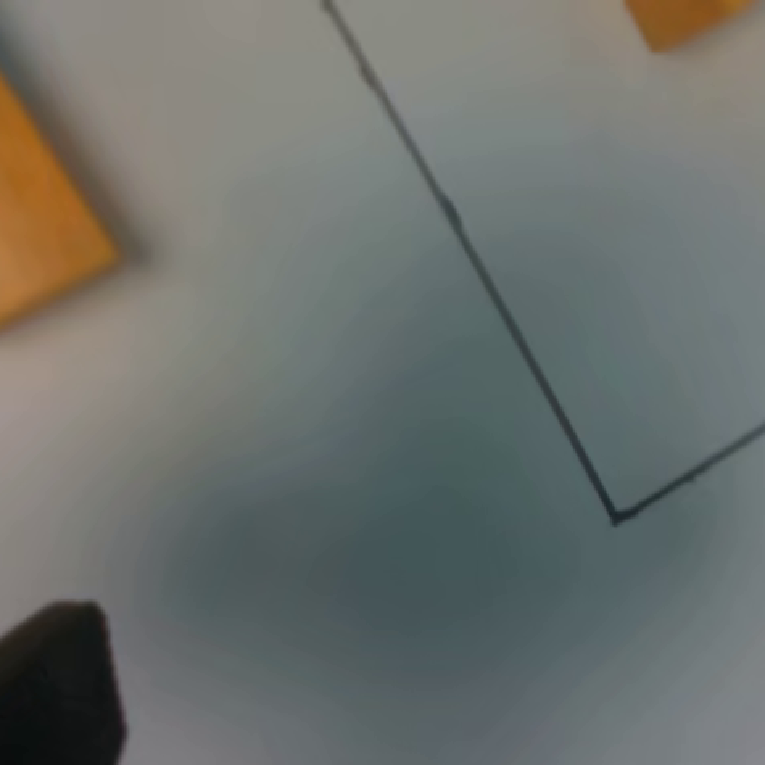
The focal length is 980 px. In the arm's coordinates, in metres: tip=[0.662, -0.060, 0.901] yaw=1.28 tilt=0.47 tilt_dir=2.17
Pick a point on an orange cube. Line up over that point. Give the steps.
Orange cube: pixel (10, 202)
Spot straight below the gripper: (298, 490)
Error right in the image ≈ -0.061 m
Error up in the image ≈ 0.063 m
Image right, in the arm's axes = (cos(yaw), sin(yaw)) = (cos(1.28), sin(1.28)) = (0.287, 0.958)
Image up, in the arm's axes = (-sin(yaw), cos(yaw)) = (-0.958, 0.287)
Move = error right · image right + error up · image up = -0.061 · (0.287, 0.958) + 0.063 · (-0.958, 0.287) = (-0.078, -0.040) m
New position = tip + move = (0.662, -0.060) + (-0.078, -0.040) = (0.584, -0.100) m
Distance to move = √((-0.078)² + (-0.040)²) = 0.088 m
Lined up to begin with (within 0.02 m)? 0.088 ≥ 0.02, so no
